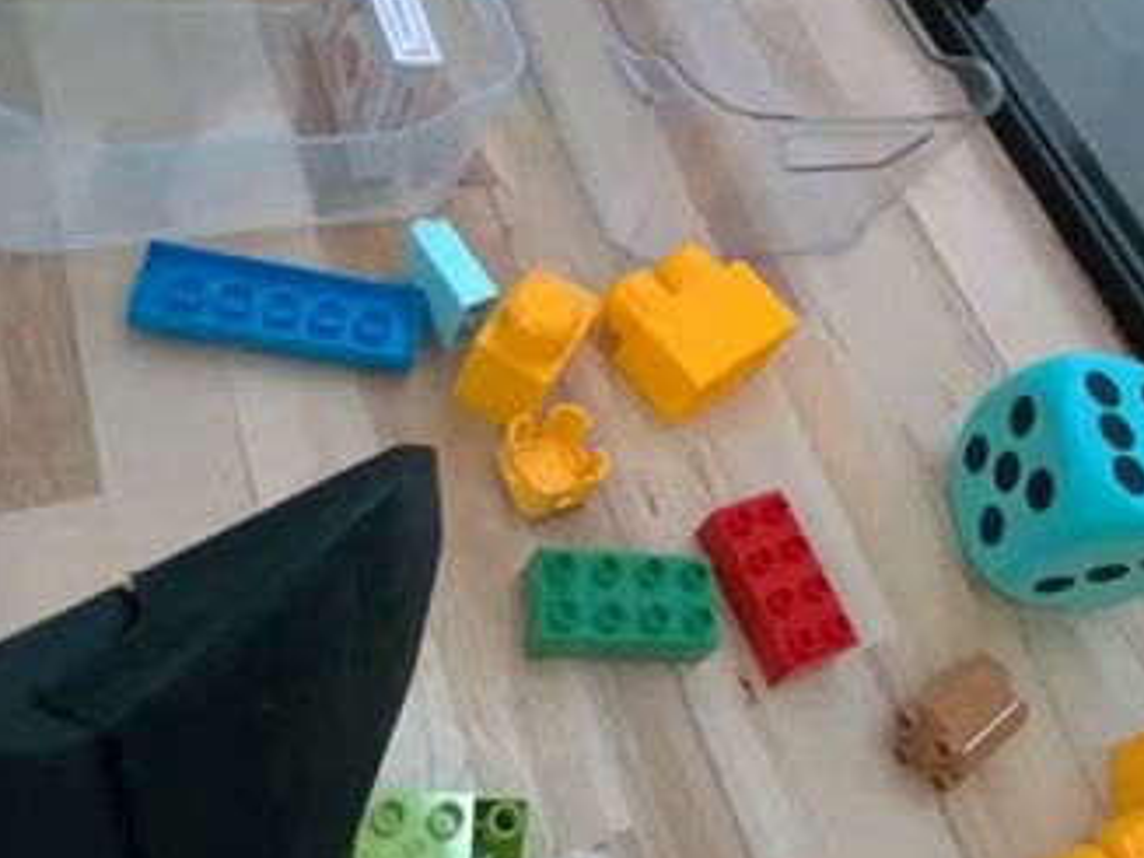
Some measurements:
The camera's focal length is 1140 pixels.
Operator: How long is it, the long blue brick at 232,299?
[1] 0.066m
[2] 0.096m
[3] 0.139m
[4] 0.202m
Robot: [2]
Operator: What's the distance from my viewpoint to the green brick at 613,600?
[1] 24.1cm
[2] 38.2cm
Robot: [2]
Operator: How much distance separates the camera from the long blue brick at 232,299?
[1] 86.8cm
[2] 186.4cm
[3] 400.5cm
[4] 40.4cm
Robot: [4]
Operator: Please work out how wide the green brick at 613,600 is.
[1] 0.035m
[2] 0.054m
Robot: [1]
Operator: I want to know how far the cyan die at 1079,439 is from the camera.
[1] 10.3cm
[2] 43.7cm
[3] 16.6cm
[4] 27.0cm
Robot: [2]
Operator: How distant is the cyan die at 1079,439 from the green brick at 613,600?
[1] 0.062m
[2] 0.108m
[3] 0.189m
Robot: [3]
